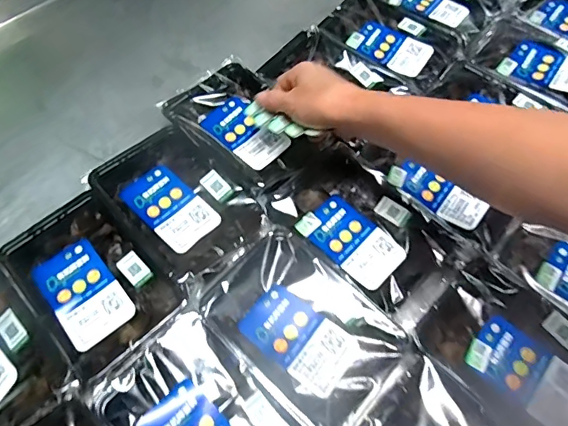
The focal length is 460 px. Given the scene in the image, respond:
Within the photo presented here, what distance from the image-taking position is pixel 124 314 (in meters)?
0.43

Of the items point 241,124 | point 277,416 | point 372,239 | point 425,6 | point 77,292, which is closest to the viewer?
point 277,416

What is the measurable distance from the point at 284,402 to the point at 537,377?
0.721 ft

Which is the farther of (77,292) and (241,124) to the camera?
(241,124)

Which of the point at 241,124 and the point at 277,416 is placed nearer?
the point at 277,416

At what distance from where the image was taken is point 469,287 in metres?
0.46

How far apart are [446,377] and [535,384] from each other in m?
0.07

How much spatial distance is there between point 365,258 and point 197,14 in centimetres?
45.6

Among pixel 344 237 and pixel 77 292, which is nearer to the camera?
pixel 77 292

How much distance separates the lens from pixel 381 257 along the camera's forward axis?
0.47 meters

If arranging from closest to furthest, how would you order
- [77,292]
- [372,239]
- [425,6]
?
1. [77,292]
2. [372,239]
3. [425,6]

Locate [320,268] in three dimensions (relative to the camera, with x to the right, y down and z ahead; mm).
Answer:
(36, 54, 456)

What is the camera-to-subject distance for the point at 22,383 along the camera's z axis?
39.3 centimetres

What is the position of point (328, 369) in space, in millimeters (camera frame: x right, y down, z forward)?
(38, 136, 410)

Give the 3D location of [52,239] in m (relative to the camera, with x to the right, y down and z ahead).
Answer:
(-0.240, 0.027, 0.465)

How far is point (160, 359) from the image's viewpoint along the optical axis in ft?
1.34

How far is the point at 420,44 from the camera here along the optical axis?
0.61 meters

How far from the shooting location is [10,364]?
0.40 meters

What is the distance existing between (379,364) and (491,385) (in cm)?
9.6

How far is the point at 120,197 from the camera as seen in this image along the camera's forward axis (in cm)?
48.0

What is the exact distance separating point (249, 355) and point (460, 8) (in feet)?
1.83

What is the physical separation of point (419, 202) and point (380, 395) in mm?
198

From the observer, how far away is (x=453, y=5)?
0.66m
